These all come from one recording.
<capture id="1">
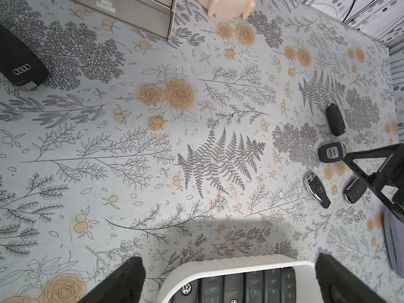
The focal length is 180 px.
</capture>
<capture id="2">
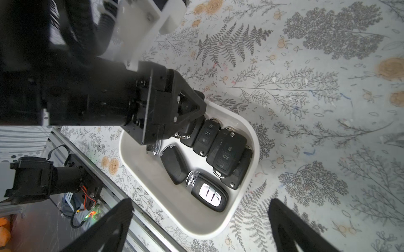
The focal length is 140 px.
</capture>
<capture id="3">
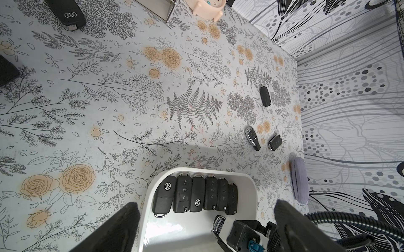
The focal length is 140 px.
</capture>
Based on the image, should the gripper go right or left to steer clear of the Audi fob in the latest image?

right

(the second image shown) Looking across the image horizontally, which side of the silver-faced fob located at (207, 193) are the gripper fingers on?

left

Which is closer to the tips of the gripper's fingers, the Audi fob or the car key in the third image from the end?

Audi fob

